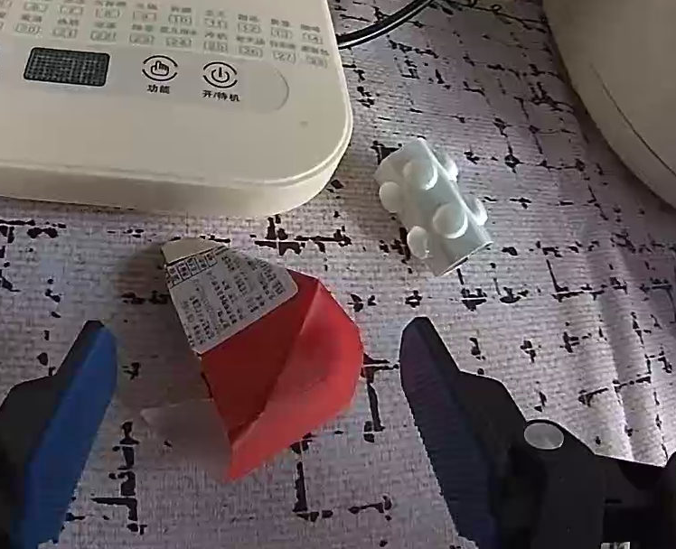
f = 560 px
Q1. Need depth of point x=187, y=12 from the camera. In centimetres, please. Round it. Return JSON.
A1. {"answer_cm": 16}

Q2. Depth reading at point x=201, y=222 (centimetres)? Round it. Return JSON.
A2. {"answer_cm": 16}

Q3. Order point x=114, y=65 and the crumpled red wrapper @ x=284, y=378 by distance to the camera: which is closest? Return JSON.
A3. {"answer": "crumpled red wrapper @ x=284, y=378"}

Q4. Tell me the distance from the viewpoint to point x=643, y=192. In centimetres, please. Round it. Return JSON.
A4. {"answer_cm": 27}

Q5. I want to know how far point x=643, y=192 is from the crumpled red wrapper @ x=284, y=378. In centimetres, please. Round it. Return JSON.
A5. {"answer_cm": 24}

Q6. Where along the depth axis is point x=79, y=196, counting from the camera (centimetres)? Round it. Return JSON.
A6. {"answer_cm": 13}

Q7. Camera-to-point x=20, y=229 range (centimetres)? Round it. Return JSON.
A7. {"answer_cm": 14}

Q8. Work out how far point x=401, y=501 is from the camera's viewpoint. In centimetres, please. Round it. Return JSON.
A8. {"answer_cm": 15}

